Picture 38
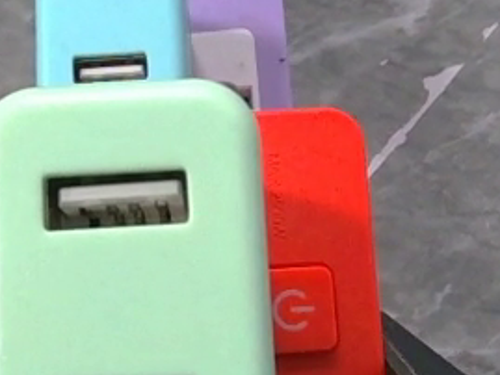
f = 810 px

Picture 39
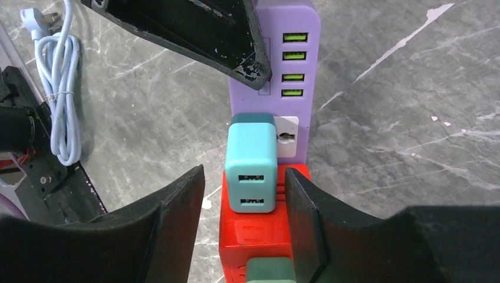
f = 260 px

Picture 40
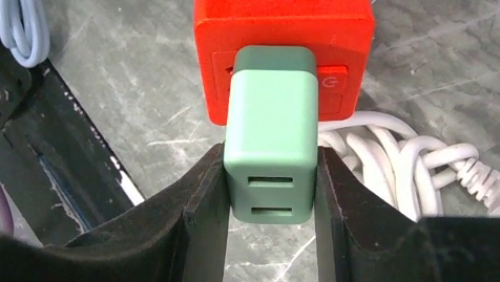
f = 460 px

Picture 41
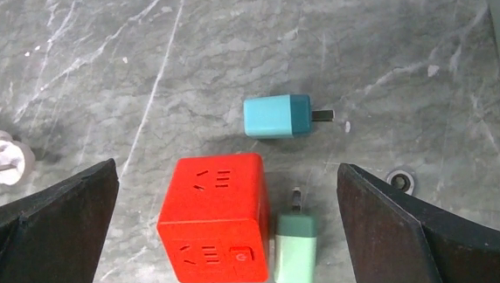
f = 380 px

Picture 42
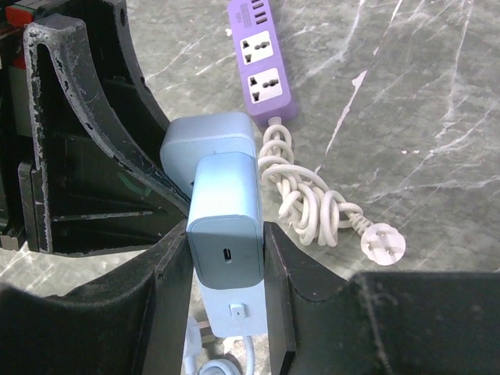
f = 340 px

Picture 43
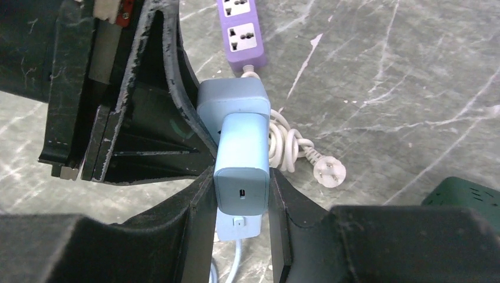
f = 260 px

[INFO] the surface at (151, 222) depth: 69 millimeters
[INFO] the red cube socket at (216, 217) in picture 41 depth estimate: 215 millimeters
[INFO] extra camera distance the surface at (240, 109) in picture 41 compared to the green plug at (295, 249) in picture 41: 52 millimeters
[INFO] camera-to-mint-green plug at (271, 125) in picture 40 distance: 126 millimeters
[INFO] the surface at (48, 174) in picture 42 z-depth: 125 millimeters
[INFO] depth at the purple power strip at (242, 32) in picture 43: 325 millimeters
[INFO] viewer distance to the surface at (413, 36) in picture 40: 231 millimeters
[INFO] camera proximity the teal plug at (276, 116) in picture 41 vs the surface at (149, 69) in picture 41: The teal plug at (276, 116) in picture 41
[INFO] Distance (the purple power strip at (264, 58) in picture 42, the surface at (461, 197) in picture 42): 237 millimeters
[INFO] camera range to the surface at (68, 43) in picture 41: 321 millimeters
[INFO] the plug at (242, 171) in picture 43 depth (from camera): 120 millimeters
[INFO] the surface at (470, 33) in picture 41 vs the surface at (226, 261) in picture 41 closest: The surface at (226, 261) in picture 41
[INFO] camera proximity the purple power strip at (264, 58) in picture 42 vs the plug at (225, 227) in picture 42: The plug
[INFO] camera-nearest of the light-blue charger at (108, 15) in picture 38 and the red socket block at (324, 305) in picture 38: The red socket block
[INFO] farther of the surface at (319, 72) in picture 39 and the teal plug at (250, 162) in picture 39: The surface at (319, 72) in picture 39
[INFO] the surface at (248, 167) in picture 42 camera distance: 143 millimeters
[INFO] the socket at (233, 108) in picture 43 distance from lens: 149 millimeters
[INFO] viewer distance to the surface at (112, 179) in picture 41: 150 millimeters
